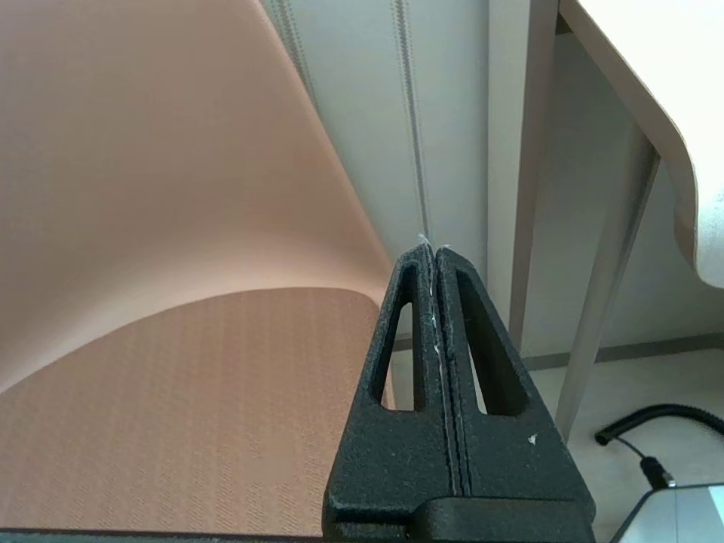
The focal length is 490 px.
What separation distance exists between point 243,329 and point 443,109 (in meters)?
0.38

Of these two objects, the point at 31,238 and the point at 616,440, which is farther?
the point at 616,440

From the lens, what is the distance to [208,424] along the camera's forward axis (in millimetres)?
518

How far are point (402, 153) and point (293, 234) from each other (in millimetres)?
199

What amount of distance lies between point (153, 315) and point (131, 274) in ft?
0.20

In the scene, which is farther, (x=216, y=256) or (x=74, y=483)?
(x=216, y=256)

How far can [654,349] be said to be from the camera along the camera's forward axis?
100.7 centimetres

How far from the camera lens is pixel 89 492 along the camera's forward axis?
49.2cm

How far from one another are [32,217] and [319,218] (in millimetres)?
312

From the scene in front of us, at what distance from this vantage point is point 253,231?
0.63 meters

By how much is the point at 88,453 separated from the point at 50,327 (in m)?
0.20

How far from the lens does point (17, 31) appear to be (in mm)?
447

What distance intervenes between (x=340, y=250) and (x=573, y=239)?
385mm

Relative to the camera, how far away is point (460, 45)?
0.57 meters

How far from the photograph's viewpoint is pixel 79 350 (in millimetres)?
620

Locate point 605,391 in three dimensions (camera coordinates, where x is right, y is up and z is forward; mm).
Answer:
(494, -242, 972)

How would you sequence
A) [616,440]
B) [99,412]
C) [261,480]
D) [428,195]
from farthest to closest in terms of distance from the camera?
1. [616,440]
2. [428,195]
3. [99,412]
4. [261,480]

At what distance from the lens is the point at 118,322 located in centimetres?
65.5

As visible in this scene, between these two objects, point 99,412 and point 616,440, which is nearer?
point 99,412

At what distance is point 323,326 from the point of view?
56.3cm

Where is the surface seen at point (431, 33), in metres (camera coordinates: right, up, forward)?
(0.078, 0.270, 0.558)

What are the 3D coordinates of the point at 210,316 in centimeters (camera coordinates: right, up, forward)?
(-18.3, -5.4, 61.1)

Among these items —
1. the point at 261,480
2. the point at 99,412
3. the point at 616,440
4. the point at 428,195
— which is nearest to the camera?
the point at 261,480
